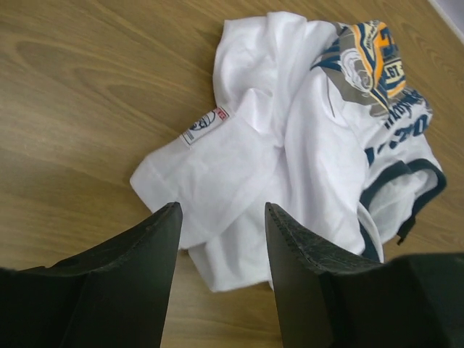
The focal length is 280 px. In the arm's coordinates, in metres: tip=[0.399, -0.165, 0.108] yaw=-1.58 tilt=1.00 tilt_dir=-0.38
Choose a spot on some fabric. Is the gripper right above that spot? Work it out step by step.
Fabric: pixel (313, 132)
Where the gripper would land: (186, 202)
Offset right in the image ≈ 0.091 m
Offset up in the image ≈ 0.052 m
Image right, in the arm's axes = (cos(yaw), sin(yaw)) = (cos(-1.58), sin(-1.58)) = (-0.009, -1.000)
Image up, in the arm's axes = (-sin(yaw), cos(yaw)) = (1.000, -0.009)
Move = offset right × image right + offset up × image up = 0.091 × (-0.009, -1.000) + 0.052 × (1.000, -0.009) = (0.051, -0.091) m
New position = tip + move = (0.399, -0.165) + (0.051, -0.091) = (0.450, -0.256) m
Distance to move = √(0.051² + (-0.091)²) = 0.104 m
Lined up (within 0.02 m)? 0.104 ≥ 0.02, so no
